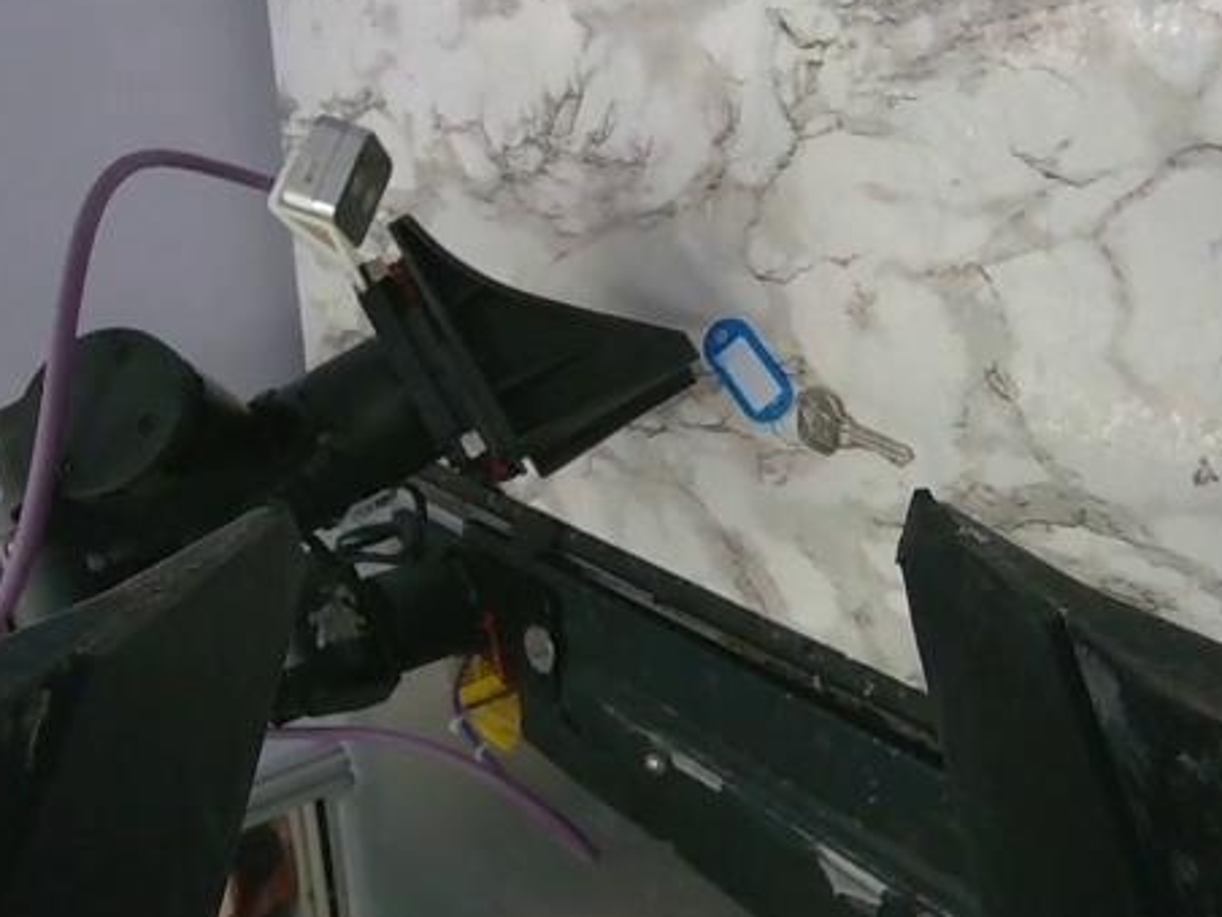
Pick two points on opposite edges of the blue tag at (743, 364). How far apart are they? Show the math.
Physical span ~ 4.9 cm
Edge pixels: (713, 324), (781, 415)
Apparent span = sqrt((781 - 713)**2 + (415 - 324)**2) = 114 px
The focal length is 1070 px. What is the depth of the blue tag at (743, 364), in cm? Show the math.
Distance from the camera = focal length * physical span / apparent span = 1070 * 4.9 / 114 = 46.0 cm
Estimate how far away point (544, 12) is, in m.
0.509
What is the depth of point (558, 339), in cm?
39.8
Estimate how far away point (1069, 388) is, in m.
0.327
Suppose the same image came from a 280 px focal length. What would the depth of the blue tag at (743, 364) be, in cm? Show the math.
Distance from the camera = focal length * physical span / apparent span = 280 * 4.9 / 114 = 12.0 cm
